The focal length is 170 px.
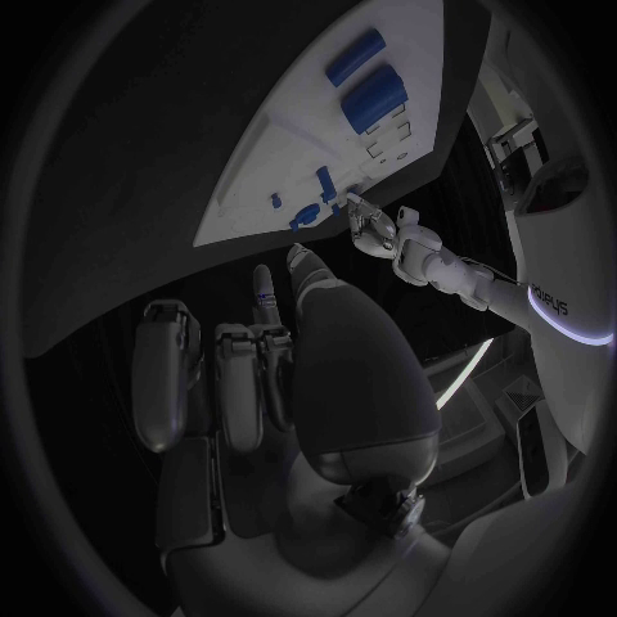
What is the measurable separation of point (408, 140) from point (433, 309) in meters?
1.127

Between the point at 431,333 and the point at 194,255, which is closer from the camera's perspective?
the point at 194,255

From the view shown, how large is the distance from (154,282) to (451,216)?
1596 mm

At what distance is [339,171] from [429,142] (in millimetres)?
215

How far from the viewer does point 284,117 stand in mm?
127

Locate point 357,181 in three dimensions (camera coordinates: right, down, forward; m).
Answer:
(0.117, -0.221, 0.331)

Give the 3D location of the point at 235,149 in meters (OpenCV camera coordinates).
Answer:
(-0.071, -0.129, 0.140)

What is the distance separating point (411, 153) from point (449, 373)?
280.7 cm

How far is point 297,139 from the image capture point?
14.5 centimetres

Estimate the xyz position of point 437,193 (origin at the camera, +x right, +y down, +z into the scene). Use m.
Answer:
(0.971, -0.668, 0.935)

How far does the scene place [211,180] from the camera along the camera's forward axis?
0.540 feet

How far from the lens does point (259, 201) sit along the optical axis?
0.731 feet

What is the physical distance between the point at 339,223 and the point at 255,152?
600mm

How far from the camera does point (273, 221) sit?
0.352 metres

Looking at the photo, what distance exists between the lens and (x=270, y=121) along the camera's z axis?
0.115 meters

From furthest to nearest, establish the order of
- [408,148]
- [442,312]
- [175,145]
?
[442,312], [408,148], [175,145]

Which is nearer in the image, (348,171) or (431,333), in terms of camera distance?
(348,171)

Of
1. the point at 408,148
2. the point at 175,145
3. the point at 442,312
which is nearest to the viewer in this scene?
the point at 175,145

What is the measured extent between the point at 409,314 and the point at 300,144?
1.176 m

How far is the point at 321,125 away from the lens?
0.500ft

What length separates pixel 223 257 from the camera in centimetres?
39.5

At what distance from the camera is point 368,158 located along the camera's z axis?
0.255 m
